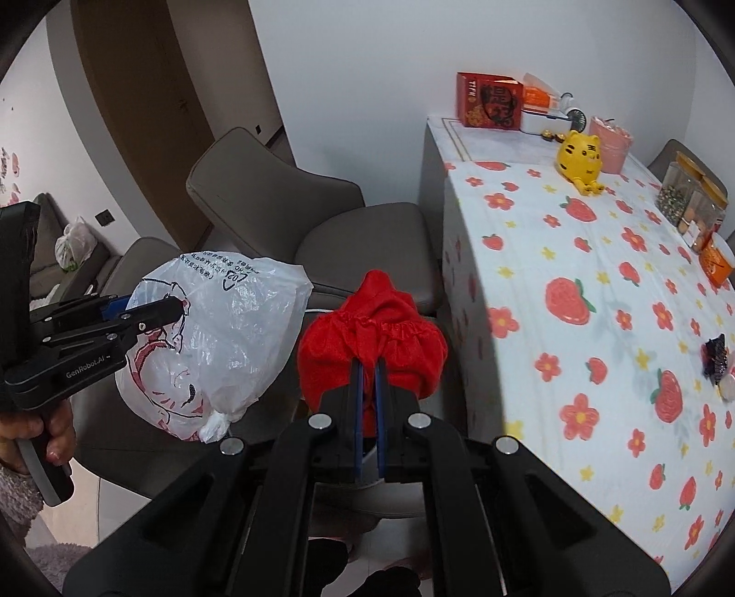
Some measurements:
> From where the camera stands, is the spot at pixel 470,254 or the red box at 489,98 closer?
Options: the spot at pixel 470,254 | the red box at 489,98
the spot at pixel 470,254
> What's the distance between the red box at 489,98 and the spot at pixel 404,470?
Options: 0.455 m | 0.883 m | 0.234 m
0.883 m
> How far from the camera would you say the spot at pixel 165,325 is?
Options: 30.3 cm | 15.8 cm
15.8 cm
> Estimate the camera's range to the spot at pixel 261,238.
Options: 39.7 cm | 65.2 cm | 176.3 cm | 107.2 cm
65.2 cm
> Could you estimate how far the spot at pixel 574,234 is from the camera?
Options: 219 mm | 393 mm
393 mm
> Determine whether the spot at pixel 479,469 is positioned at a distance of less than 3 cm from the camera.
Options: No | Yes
No
